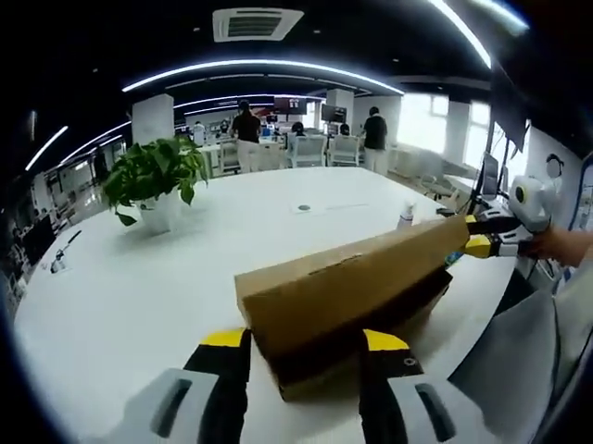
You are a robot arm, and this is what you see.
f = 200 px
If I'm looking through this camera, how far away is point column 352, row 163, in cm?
Point column 352, row 163 sits about 321.7cm away.
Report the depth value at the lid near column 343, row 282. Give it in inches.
It's about 4.6in away.
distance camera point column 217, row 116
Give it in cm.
Estimated at 508.9cm.
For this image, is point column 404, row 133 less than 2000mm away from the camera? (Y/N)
N
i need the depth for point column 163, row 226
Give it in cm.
Point column 163, row 226 sits about 48.3cm away.
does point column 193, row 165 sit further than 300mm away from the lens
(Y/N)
Y
